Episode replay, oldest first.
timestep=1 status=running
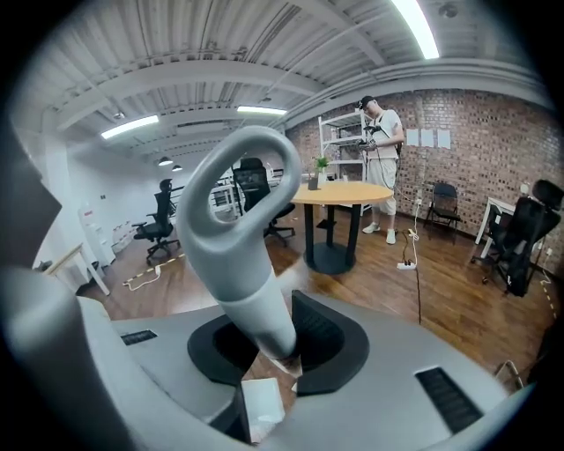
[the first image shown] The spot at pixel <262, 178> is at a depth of 2.3 metres.
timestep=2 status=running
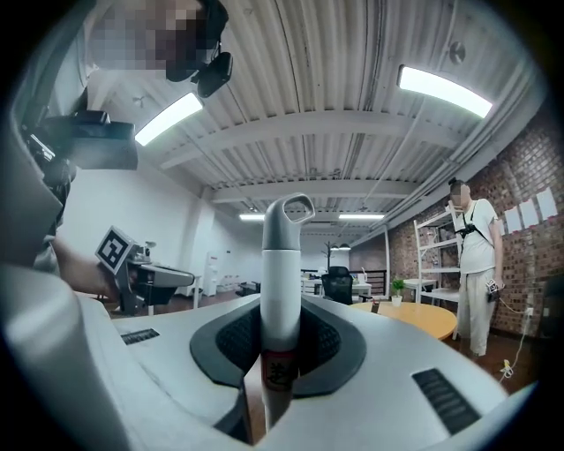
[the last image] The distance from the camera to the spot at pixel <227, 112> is 1.9 metres.
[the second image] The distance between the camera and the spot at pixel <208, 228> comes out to 4.3 metres.
